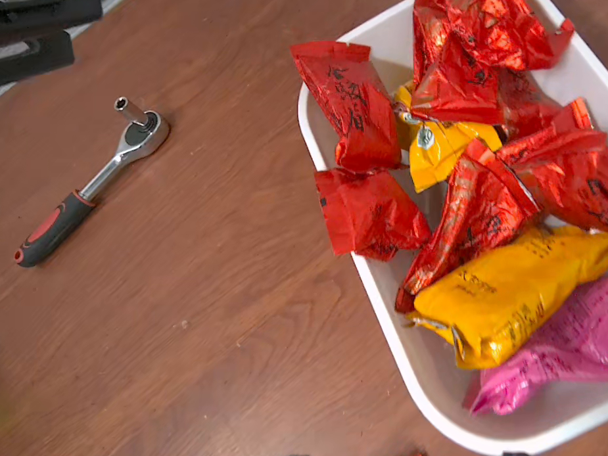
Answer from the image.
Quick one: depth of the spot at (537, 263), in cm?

Its depth is about 20.6 cm.

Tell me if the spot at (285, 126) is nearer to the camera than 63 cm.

Yes.

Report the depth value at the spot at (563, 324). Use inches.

I'd say 8.1 in.

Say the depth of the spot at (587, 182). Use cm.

Depth: 20.1 cm.

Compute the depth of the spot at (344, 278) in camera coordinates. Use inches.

That's 12.0 in.

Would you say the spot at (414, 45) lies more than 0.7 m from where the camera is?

No.

